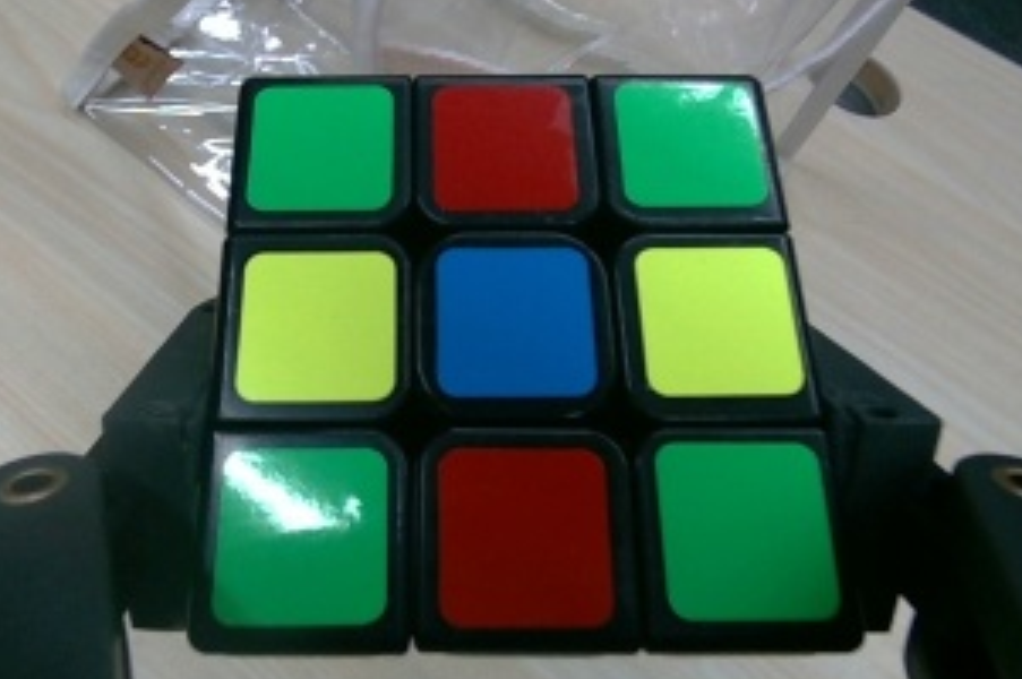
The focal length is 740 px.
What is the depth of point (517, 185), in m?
0.069
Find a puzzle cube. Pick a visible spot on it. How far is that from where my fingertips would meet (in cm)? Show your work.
Where the fingertips would meet: at (478, 331), depth ~ 11.2 cm
Puzzle cube: at (507, 358), depth ~ 6.3 cm
Ahead = object depth - fingertip depth = 6.3 - 11.2 = -4.9 cm
Right of the fingertips ~ -0.1 cm
Down from the fingertips ~ -0.1 cm
Total distance = sqrt(ahead**2 + right**2 + down**2) = sqrt((-4.9)**2 + (-0.1)**2 + (-0.1)**2) = 4.9 cm
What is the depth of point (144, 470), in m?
0.064
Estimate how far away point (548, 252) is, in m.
0.066
